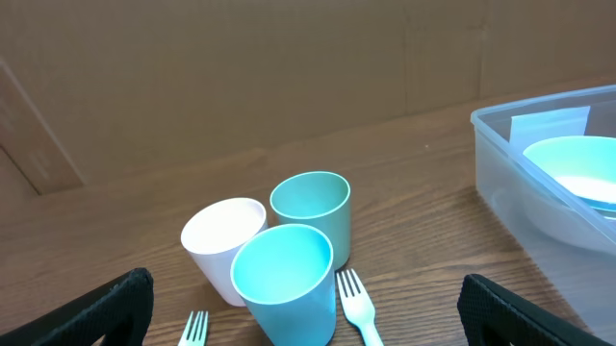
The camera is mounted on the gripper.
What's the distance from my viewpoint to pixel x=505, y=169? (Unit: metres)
The depth is 0.286 m.
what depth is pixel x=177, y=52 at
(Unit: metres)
About 0.515 m.
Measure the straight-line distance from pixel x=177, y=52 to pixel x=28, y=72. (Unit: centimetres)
I'd say 24.5 cm.
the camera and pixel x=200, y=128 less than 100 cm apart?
yes
